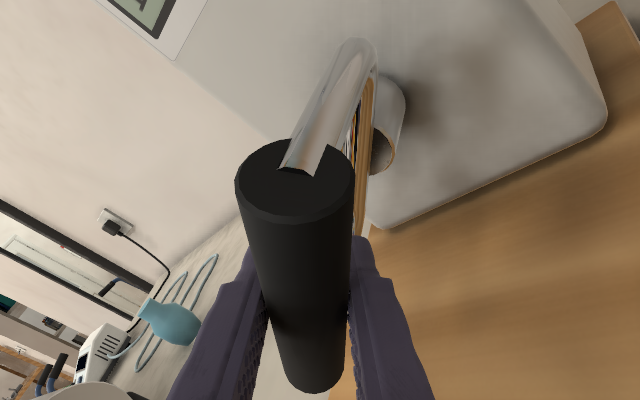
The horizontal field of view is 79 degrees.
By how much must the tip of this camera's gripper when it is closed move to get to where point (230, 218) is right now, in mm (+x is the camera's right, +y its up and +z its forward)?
(-200, -19, 718)

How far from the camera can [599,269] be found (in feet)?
0.508

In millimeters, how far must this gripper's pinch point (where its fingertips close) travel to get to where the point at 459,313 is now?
87

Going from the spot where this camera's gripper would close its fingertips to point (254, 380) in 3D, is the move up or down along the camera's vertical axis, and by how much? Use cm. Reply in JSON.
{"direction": "down", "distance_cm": 2.4}

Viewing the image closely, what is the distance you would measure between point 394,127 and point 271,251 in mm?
112

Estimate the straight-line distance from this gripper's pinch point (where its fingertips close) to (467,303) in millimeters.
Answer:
89

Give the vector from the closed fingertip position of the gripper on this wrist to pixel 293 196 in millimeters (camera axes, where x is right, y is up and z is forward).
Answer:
(-1, 24, -83)

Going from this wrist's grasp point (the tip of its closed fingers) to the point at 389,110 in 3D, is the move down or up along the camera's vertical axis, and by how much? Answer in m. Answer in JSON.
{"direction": "up", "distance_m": 0.066}

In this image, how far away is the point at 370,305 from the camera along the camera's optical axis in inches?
4.38

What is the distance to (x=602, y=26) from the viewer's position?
0.244 meters

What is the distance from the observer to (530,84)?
179mm

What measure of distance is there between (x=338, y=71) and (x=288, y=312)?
0.072 m

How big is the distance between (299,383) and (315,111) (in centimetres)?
11.6

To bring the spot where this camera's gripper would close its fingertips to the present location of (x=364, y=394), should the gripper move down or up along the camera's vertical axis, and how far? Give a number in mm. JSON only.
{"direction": "down", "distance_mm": 18}

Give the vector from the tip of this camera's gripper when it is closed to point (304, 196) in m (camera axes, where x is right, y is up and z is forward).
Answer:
(0.001, 0.024, -0.083)

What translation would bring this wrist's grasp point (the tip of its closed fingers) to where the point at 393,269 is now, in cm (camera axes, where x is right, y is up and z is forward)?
(5.4, -2.3, 9.5)

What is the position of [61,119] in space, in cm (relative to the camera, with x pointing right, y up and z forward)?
(-52.6, 16.4, 78.9)

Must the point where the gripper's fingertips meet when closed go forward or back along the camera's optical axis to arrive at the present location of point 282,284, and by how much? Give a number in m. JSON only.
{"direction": "back", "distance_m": 0.067}

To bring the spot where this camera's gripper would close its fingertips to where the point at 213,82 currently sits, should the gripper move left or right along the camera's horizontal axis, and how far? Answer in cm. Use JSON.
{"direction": "left", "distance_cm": 5.9}

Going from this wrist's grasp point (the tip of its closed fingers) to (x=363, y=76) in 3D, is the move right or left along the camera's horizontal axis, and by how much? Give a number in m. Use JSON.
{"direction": "right", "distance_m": 0.018}
